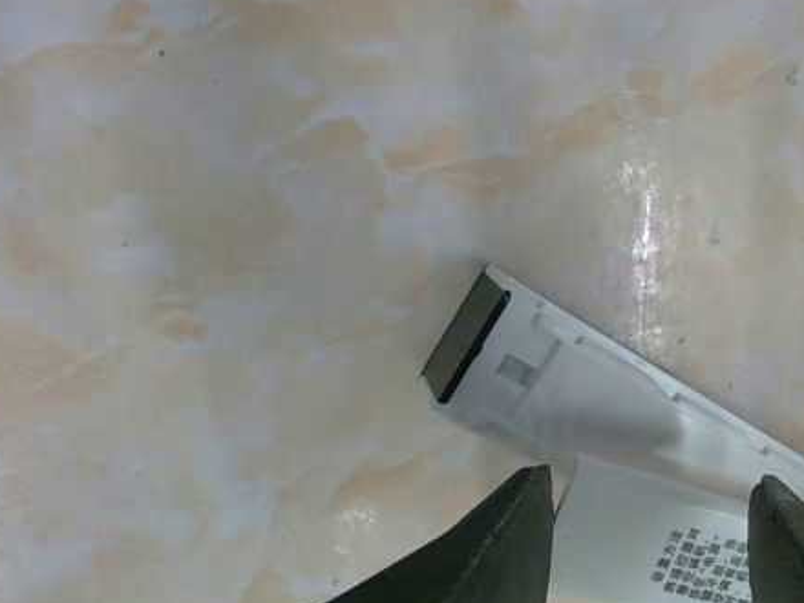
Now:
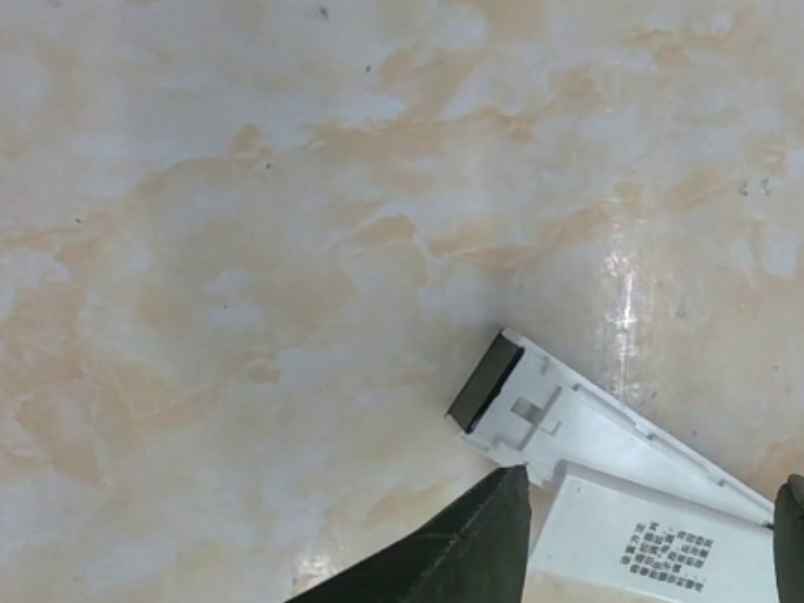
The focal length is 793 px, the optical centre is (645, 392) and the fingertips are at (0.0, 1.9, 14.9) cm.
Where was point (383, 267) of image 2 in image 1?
[328, 187]
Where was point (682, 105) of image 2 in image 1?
out of view
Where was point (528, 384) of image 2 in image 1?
[518, 339]
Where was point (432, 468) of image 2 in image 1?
[406, 440]
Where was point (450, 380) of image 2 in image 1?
[423, 332]
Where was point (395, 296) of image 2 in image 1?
[347, 226]
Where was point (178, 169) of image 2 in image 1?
[37, 58]
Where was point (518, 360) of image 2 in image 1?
[502, 309]
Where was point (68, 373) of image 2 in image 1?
out of view
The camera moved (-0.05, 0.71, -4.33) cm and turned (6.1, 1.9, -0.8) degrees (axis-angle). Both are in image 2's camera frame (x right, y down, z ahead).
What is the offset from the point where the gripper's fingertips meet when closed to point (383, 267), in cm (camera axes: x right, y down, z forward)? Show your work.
Same point in image 1: (328, 187)
Lens distortion: small
Without the rotation = (328, 187) rotated by (-6.1, -1.9, 0.8) degrees = (307, 268)
Disparity in x = 307 - 383 = -76 px
Pixels from centre = 307 - 645 = -338 px
Depth = (focal length × move right - pixels from centre × move ahead) / disparity = (793 × (-0.05) - (-338) × (-4.33)) / (-76) = (-39.65 - 1463.54) / (-76) = -1503.19 / (-76) = 19.8 cm
Right of the camera = (x - centre x) × depth / focal length = (383 - 645) × 19.8 / 793 = -6.5 cm
Down from the camera = (y - centre y) × depth / focal length = (267 - 392) × 19.8 / 793 = -3.1 cm
From the fingertips = (right, down, depth) - fingertips = (-6.5, -3.1, 19.8) - (0.0, 1.9, 14.9) = (-6.5, -5.0, 4.9) cm
Between the fingers? no
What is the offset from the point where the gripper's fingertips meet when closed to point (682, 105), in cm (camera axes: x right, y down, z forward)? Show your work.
Same point in image 1: out of view, so can't triangulate
Depth by eye ≈ 21.6 cm
Right of the camera = (x - centre x) × depth / focal length = (682 - 645) × 21.6 / 793 = 1.0 cm
Down from the camera = (y - centre y) × depth / focal length = (105 - 392) × 21.6 / 793 = -7.8 cm
From the fingertips = (right, down, depth) - fingertips = (1.0, -7.8, 21.6) - (0.0, 1.9, 14.9) = (1.0, -9.7, 6.7) cm
Between the fingers? no
